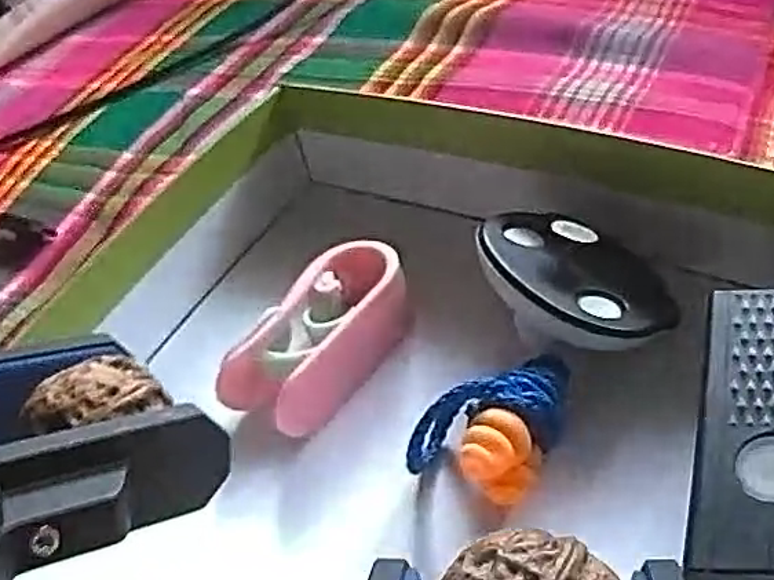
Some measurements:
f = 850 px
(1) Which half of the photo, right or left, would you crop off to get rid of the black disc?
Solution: Right.
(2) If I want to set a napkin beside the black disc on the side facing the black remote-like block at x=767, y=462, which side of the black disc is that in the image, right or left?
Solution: Right.
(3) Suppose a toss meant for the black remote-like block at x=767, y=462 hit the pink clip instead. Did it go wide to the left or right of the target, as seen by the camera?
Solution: Left.
